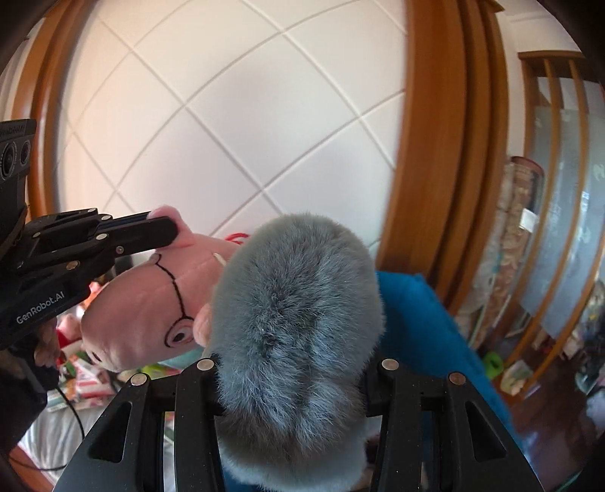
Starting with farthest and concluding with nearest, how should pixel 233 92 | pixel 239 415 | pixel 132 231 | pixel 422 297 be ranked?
1. pixel 233 92
2. pixel 422 297
3. pixel 132 231
4. pixel 239 415

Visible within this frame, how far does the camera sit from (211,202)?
752 mm

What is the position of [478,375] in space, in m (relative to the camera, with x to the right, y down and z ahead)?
(0.318, 0.206, 0.281)

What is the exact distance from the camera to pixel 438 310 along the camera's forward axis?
1.510 feet

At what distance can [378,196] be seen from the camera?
0.794 meters

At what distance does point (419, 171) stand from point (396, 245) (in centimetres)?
26.8

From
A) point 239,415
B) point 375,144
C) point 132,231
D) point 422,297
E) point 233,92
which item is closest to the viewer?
point 239,415

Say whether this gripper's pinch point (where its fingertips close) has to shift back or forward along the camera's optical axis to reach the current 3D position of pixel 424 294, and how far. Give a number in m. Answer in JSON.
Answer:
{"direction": "forward", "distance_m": 0.406}

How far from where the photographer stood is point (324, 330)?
0.075 m

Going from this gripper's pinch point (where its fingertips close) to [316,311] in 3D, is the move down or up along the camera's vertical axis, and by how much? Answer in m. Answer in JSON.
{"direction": "up", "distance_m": 0.018}

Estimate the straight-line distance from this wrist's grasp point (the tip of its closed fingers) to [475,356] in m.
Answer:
0.400

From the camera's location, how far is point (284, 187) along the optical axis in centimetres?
75.6

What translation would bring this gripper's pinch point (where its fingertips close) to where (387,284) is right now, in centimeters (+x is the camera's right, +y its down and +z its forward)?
(24.9, 3.6, 48.8)

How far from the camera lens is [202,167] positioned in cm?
69.6

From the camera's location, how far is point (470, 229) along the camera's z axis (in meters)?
0.729

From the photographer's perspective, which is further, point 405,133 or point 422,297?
point 405,133

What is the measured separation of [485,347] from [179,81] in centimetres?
190.0

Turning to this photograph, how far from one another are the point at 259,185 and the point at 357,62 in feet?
1.875

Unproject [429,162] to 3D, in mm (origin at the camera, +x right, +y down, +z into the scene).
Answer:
(432, -316, 633)

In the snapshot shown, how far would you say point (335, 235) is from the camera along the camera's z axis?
9.4 centimetres

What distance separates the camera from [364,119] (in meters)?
0.669

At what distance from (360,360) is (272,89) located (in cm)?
79.4

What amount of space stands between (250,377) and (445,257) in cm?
89.2

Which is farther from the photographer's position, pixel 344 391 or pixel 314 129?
pixel 314 129

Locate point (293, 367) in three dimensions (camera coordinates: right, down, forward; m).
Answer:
(-0.001, 0.036, 0.072)

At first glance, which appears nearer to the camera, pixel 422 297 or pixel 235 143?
pixel 422 297
